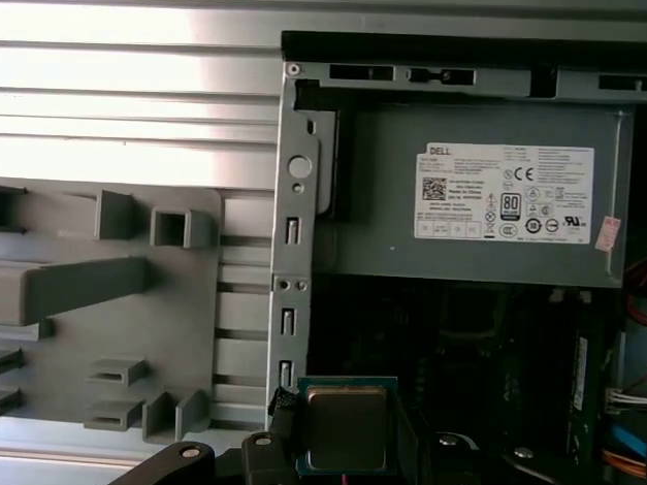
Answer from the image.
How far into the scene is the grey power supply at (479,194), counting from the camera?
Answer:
Roughly 0.181 m
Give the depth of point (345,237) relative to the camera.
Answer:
Roughly 0.184 m
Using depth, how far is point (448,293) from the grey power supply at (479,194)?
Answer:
Roughly 0.146 m
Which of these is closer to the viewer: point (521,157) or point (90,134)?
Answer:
Point (521,157)
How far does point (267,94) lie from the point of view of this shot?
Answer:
Roughly 0.344 m
